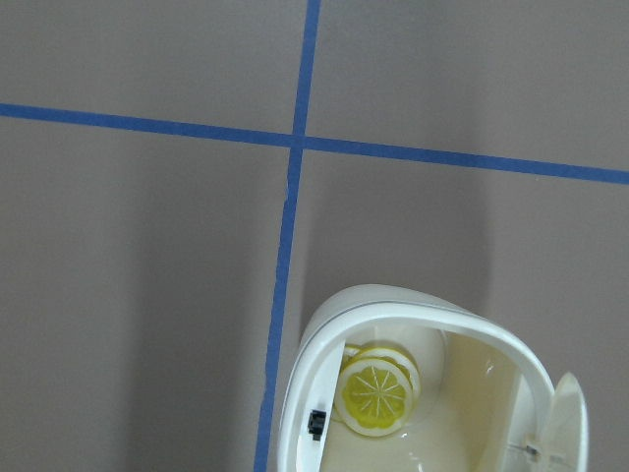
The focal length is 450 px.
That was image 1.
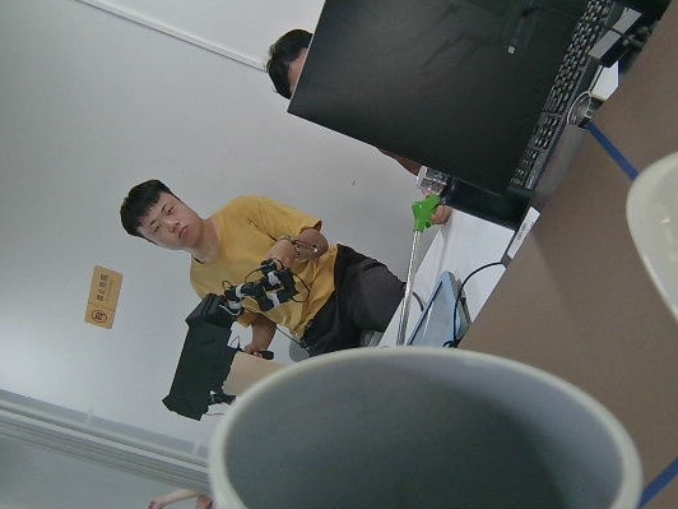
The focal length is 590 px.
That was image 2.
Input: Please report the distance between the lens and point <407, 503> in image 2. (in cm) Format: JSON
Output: {"result_cm": 15.7}
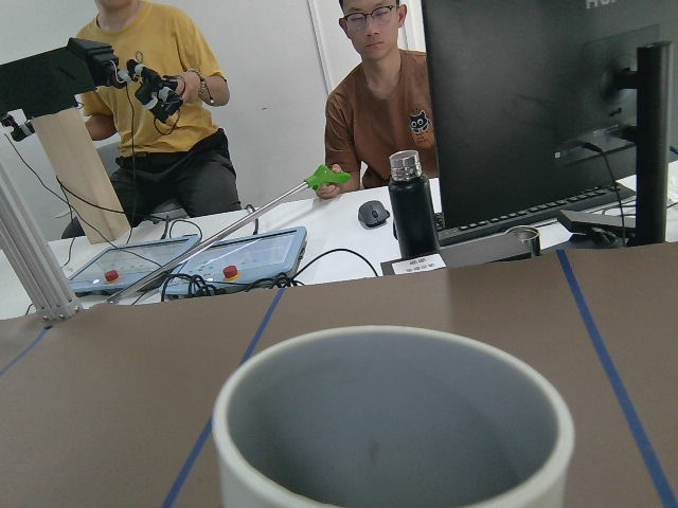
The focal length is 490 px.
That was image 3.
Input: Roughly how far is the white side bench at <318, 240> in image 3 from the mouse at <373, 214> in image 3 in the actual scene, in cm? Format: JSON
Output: {"result_cm": 14.1}
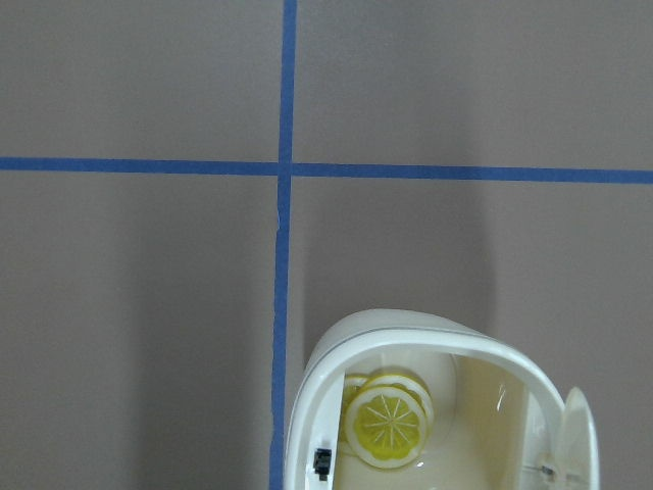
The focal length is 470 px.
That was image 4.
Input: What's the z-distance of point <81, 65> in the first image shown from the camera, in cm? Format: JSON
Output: {"result_cm": 35.6}
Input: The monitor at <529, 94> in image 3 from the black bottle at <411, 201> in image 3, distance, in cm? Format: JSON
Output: {"result_cm": 24.3}
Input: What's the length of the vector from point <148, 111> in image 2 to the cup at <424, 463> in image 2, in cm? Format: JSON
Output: {"result_cm": 279.5}
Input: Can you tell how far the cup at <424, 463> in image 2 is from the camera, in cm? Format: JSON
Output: {"result_cm": 15.5}
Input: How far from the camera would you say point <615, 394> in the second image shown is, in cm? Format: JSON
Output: {"result_cm": 49.0}
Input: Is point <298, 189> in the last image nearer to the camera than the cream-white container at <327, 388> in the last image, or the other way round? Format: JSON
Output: {"result": "cream-white container at <327, 388> in the last image"}
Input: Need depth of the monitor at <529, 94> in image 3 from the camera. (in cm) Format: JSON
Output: {"result_cm": 65.8}
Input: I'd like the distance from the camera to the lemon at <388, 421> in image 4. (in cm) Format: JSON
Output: {"result_cm": 33.4}
